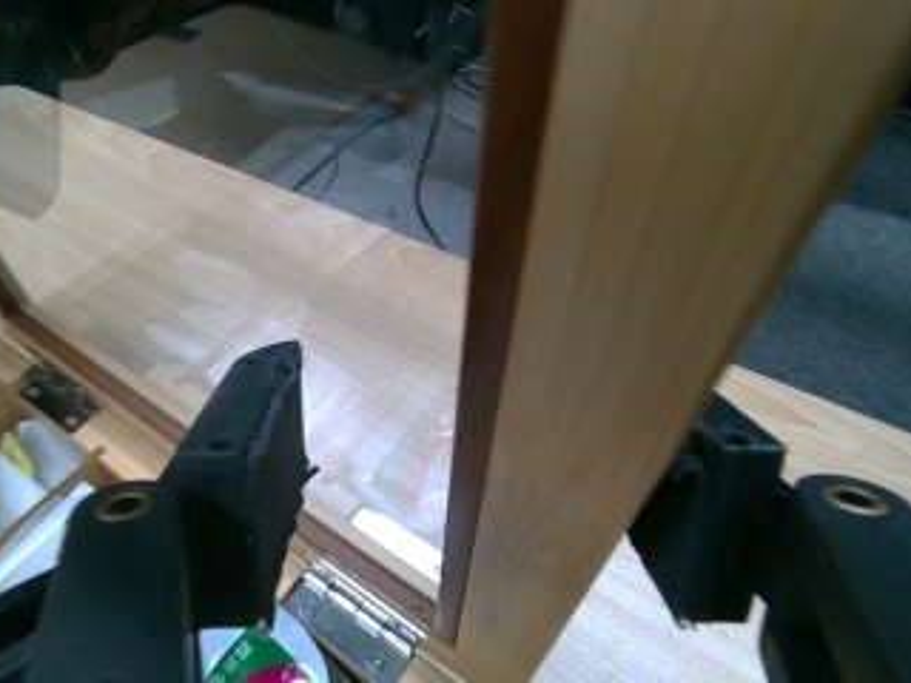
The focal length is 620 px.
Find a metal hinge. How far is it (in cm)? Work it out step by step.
Position in the image: (371, 638)
Endpoints: (333, 650), (374, 595)
Span in the image = √((374 − 333)² + (650 − 595)²) = 69 px
Real span ≈ 1.8 cm
Distance from the camera = focal length × real span ÷ span in the image = 620 × 1.8 ÷ 69 = 16.2 cm
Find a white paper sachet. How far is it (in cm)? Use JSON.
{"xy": [55, 453], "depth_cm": 23.2}
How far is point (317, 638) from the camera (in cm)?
17.2
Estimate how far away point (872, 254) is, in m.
1.30
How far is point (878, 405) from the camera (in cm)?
106.9
